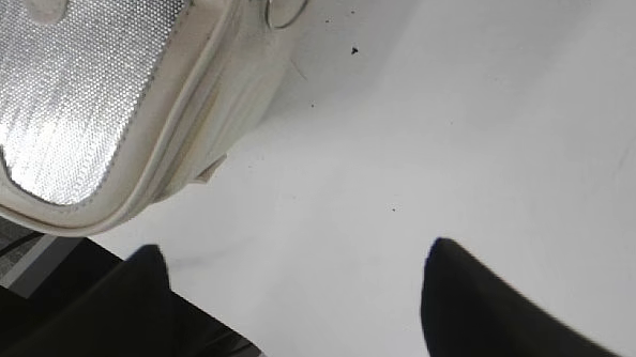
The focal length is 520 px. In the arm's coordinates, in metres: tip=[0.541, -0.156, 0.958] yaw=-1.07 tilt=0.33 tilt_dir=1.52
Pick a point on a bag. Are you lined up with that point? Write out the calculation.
Bag: pixel (110, 81)
Going straight down, the gripper lands at: (378, 148)
Error right in the image ≈ -0.075 m
Error up in the image ≈ 0.041 m
Image right, in the arm's axes = (cos(yaw), sin(yaw)) = (cos(-1.07), sin(-1.07)) = (0.480, -0.877)
Image up, in the arm's axes = (-sin(yaw), cos(yaw)) = (0.877, 0.480)
Move = error right × image right + error up × image up = -0.075 × (0.480, -0.877) + 0.041 × (0.877, 0.480) = (0.000, 0.085) m
New position = tip + move = (0.541, -0.156) + (0.000, 0.085) = (0.541, -0.071) m
Length of the move = √(0.000² + 0.085²) = 0.085 m
Lined up (within 0.02 m)? 0.085 ≥ 0.02, so no
